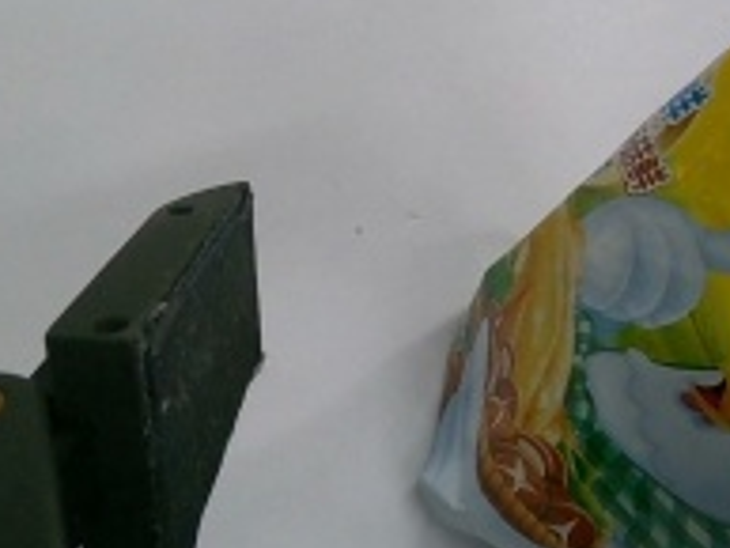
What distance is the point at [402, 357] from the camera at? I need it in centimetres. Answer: ~21.1 cm
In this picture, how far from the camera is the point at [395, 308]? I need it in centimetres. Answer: ~21.6 cm
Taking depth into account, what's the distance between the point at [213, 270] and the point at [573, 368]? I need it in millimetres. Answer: ~87 mm
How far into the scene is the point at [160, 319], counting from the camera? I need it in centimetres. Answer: ~7.6 cm
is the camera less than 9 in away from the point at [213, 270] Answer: Yes
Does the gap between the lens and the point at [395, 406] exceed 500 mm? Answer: No
